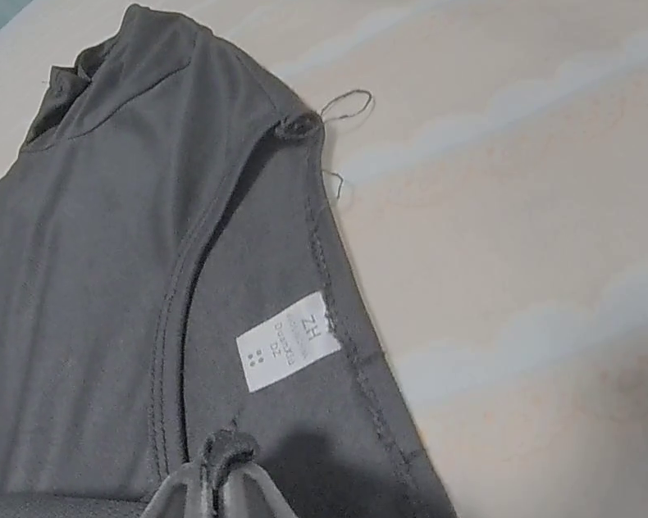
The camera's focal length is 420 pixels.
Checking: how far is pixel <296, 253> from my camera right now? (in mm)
144 millimetres
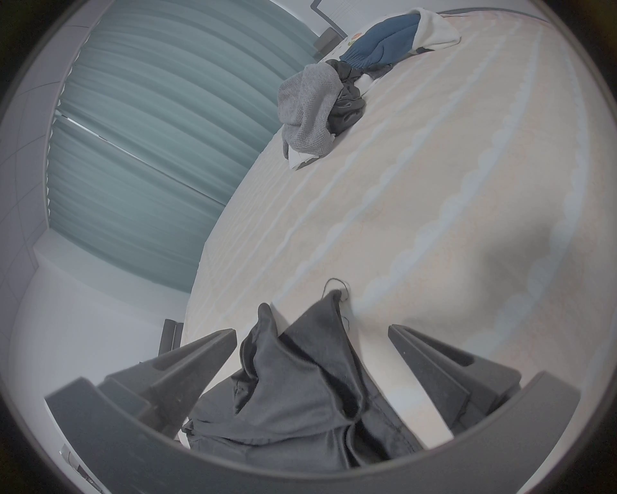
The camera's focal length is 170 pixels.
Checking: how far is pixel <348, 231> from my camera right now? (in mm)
171 millimetres
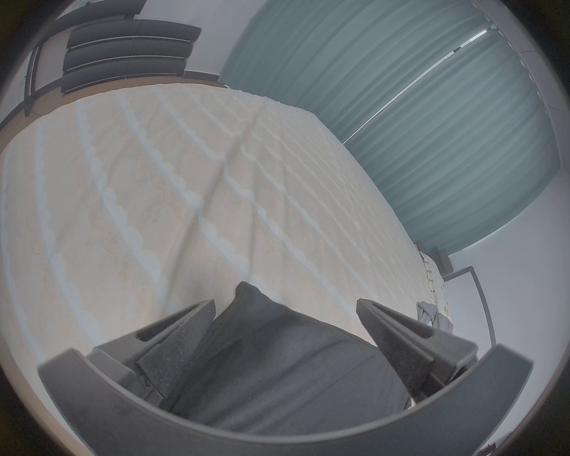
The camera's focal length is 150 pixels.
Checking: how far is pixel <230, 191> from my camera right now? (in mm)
200 millimetres
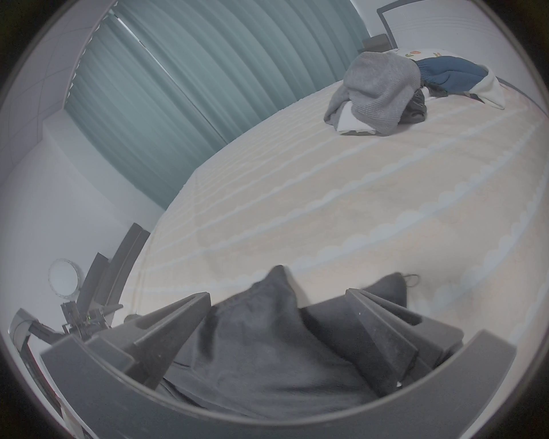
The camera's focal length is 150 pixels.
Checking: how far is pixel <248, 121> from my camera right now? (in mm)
1226 millimetres
